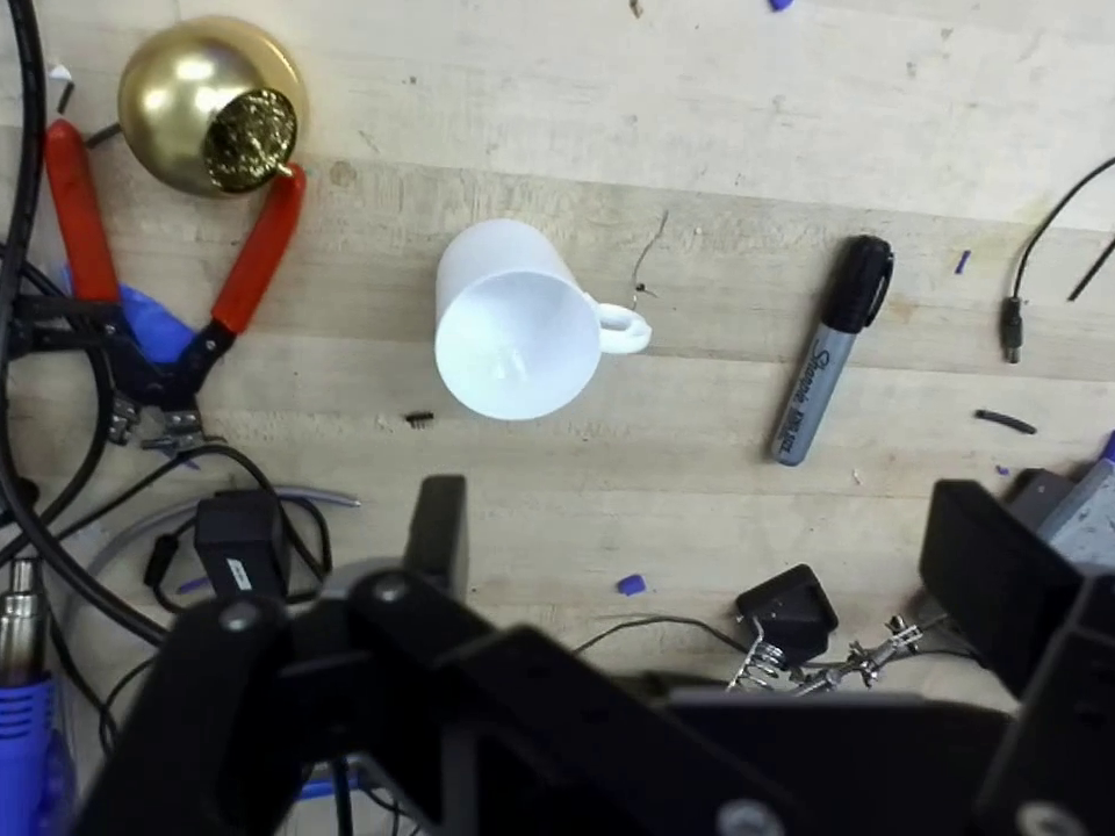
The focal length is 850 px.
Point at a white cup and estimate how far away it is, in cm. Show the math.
Position in the image: (511, 338)
Endpoints: (458, 401), (568, 270)
Span in the image = sqrt((568 - 458)^2 + (401 - 270)^2) = 171 px
Actual span ≈ 7.6 cm
Distance from the camera = focal length * actual span / span in the image = 850 * 7.6 / 171 = 37.8 cm
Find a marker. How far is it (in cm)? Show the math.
Position in the image: (825, 353)
Endpoints: (791, 465), (878, 238)
Span in the image = sqrt((878 - 791)^2 + (465 - 238)^2) = 243 px
Actual span ≈ 13.7 cm
Distance from the camera = focal length * actual span / span in the image = 850 * 13.7 / 243 = 47.9 cm
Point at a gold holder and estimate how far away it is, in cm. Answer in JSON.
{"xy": [192, 106], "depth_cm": 31.6}
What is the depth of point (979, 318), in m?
0.495
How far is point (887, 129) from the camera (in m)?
0.430
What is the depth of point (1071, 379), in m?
0.528
